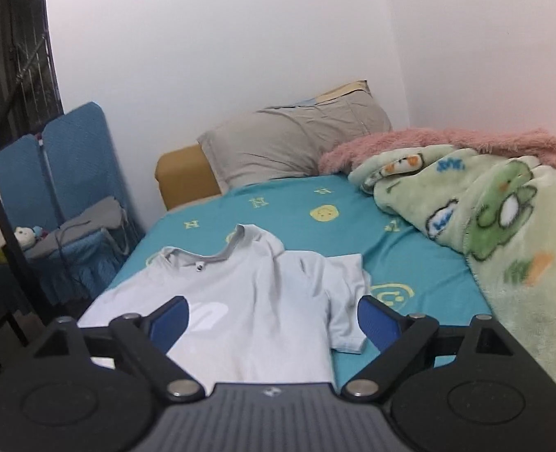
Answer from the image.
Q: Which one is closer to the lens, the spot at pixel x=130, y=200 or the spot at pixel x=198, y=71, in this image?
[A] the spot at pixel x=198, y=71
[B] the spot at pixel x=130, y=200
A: A
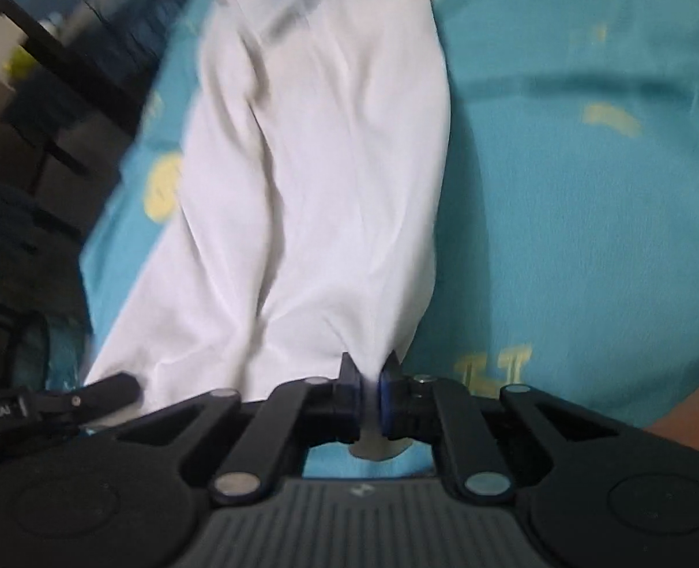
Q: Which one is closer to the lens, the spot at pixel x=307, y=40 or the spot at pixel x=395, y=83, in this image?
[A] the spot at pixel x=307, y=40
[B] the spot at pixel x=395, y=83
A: B
